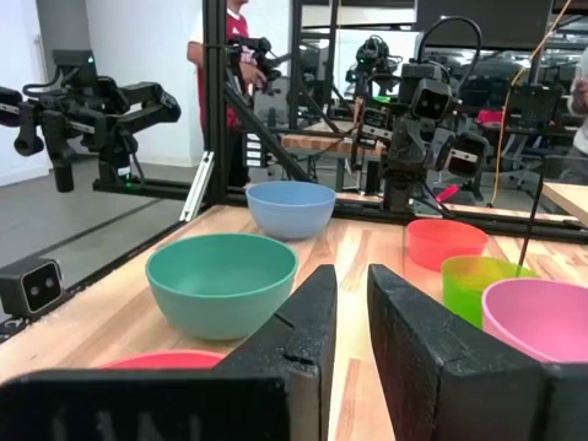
How far from the camera would you say pixel (539, 86) is? I need it in meters.
The z-distance from the camera to pixel (539, 86) is 3.31 m.

Pixel (154, 19) to pixel (162, 55), how far? I need it in meters.
The direct distance between pixel (154, 19) and pixel (162, 55) works out to 0.33 m.

What's the camera depth reading for pixel (154, 19)? I need it in meters.
From the lens, pixel (154, 19) is about 3.86 m away.

Can you estimate how far pixel (27, 68) is from pixel (546, 344)? I need it in meters.
Pixel (27, 68) lies at a distance from pixel (546, 344) of about 4.33 m.

